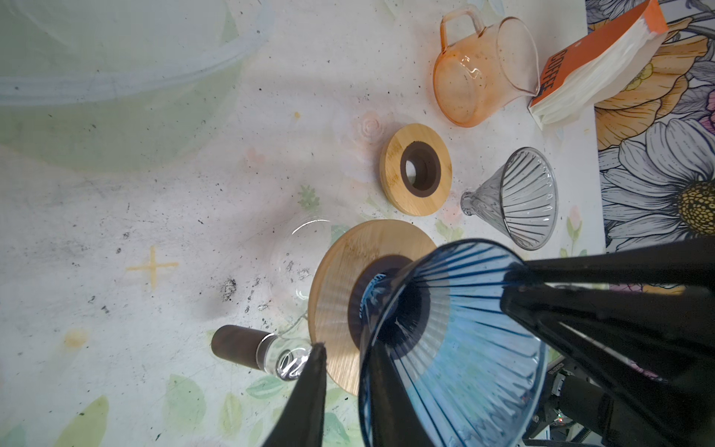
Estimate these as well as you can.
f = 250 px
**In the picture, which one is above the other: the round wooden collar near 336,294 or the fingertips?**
the round wooden collar near 336,294

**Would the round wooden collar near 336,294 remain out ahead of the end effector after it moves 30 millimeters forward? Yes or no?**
yes

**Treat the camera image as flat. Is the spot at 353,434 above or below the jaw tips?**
below

